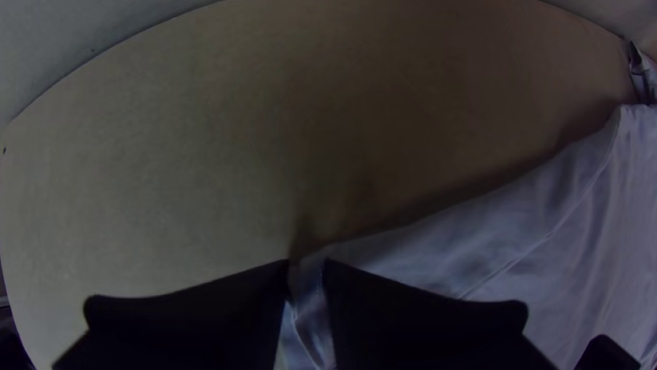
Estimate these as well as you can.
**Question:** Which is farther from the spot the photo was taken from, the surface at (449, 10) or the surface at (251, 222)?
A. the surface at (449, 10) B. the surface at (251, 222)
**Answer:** A

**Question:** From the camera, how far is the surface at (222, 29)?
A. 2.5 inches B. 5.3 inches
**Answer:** B

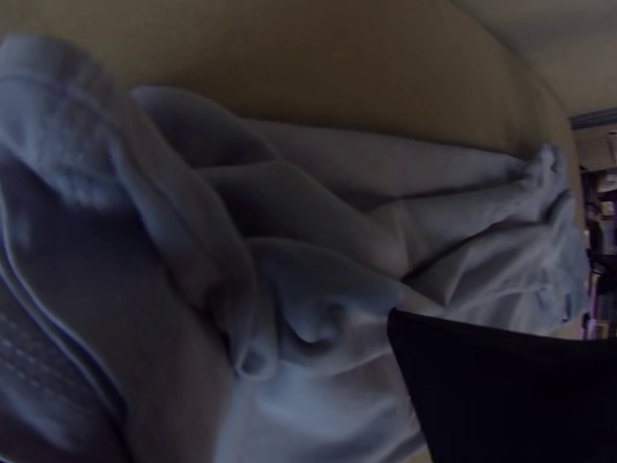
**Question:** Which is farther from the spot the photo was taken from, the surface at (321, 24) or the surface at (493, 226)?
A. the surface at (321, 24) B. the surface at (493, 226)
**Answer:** B

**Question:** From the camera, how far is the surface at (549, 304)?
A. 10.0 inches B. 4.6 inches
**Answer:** A

